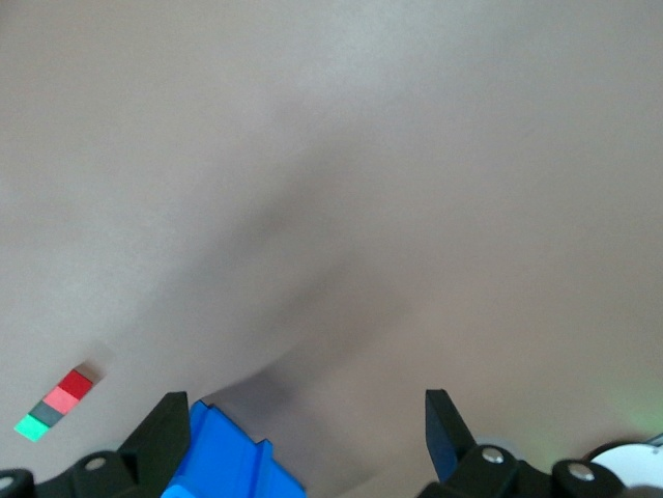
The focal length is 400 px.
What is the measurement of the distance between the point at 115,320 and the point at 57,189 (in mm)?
181

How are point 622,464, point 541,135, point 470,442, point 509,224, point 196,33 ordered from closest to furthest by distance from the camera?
point 470,442, point 196,33, point 541,135, point 509,224, point 622,464

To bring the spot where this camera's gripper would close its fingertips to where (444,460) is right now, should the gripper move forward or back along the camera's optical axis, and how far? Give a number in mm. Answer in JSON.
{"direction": "back", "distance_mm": 41}

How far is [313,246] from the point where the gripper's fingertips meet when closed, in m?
0.341

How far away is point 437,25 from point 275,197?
0.253 m

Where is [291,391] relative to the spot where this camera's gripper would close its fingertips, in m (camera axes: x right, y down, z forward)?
(-0.050, 0.144, 0.415)

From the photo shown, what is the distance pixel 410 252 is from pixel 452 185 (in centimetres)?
9.6

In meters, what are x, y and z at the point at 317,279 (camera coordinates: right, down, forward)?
(-0.021, 0.037, 0.514)

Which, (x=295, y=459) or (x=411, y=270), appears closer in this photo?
(x=411, y=270)

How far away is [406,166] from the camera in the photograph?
0.464 m

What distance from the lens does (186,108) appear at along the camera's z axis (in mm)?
437

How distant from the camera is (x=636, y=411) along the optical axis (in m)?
0.598

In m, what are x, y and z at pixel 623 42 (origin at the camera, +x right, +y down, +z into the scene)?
(0.304, -0.219, 0.417)

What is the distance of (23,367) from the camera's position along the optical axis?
1.835 ft

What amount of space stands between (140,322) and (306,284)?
23.0 centimetres

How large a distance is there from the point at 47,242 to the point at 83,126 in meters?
0.157

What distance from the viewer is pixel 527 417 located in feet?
1.969

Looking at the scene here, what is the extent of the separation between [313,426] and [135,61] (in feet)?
1.742

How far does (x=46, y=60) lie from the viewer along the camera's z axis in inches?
16.46

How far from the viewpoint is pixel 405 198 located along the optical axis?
477 mm

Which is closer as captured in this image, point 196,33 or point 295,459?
point 196,33

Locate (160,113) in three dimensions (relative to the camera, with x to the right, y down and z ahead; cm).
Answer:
(-19.1, -15.1, 43.9)

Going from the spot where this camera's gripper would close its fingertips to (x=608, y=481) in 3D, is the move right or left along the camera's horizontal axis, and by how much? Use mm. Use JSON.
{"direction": "right", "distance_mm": 74}

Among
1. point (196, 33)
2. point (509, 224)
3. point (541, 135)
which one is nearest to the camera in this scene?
point (196, 33)

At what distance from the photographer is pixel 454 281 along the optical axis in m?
0.518

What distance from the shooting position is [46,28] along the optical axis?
1.338ft
